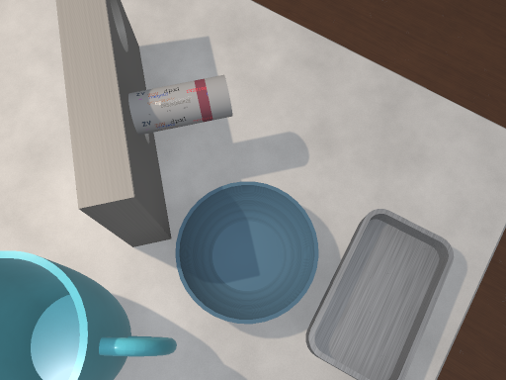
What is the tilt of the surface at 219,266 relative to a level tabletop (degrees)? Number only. 1
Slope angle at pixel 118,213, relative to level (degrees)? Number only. 90
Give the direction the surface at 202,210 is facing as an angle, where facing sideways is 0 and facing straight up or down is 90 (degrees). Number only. 29
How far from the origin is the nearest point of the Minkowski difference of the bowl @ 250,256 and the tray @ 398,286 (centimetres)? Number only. 1.7
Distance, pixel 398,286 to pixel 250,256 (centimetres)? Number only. 11.9
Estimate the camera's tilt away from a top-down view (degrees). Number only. 18
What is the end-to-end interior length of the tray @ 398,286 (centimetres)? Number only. 11.6
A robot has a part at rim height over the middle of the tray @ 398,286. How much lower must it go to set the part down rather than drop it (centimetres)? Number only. 1.8
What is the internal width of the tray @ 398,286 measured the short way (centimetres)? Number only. 6.5
